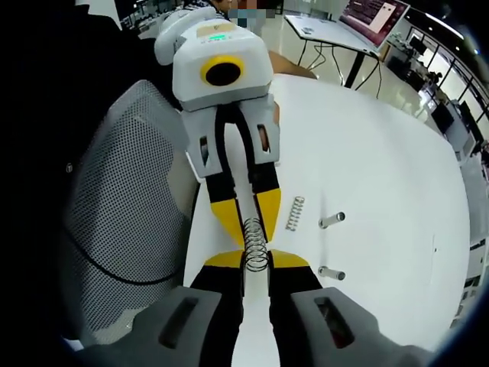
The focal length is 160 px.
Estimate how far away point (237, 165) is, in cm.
27.3
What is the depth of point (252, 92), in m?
0.114
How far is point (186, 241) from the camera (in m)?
0.245
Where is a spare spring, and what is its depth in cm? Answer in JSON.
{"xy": [296, 213], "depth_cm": 23.3}
